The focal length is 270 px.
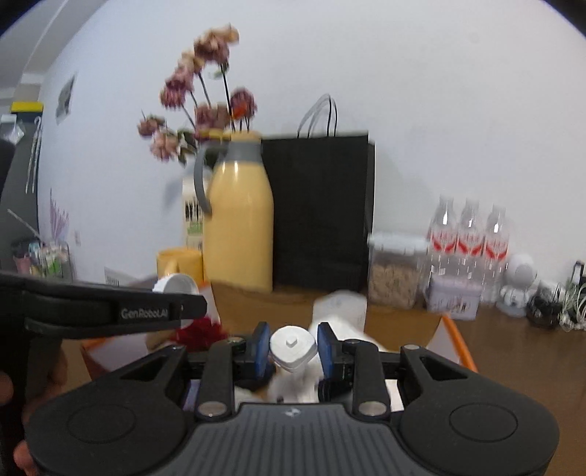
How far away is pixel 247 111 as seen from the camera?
1.490ft

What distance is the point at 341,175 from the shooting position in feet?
1.654

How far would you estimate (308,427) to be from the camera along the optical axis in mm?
50

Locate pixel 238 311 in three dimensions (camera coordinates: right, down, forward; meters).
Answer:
(-0.079, 0.067, 0.381)

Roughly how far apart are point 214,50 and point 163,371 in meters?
0.508

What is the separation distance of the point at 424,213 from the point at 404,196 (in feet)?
0.196

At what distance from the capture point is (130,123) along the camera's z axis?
2.851 ft

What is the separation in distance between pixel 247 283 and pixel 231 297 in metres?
0.120

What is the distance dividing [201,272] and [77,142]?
1434mm

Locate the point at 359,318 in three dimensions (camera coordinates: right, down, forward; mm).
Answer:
(71, 58, 287)

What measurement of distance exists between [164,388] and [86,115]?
1.726 m

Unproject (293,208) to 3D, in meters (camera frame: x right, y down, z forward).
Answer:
(-0.002, -0.118, 0.568)

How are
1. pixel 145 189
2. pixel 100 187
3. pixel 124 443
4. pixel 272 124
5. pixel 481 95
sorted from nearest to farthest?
1. pixel 124 443
2. pixel 481 95
3. pixel 272 124
4. pixel 145 189
5. pixel 100 187

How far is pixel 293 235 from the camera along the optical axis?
22.68 inches

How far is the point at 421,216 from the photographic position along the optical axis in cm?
55.7

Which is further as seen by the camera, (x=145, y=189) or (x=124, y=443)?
(x=145, y=189)

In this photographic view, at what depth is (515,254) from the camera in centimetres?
44.8

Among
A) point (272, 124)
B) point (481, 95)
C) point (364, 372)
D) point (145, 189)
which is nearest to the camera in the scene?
point (364, 372)

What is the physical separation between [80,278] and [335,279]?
1630 millimetres

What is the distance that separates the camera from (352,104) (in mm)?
555

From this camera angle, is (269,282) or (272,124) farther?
(272,124)

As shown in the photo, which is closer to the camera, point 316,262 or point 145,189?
point 316,262

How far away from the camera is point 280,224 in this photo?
586 mm
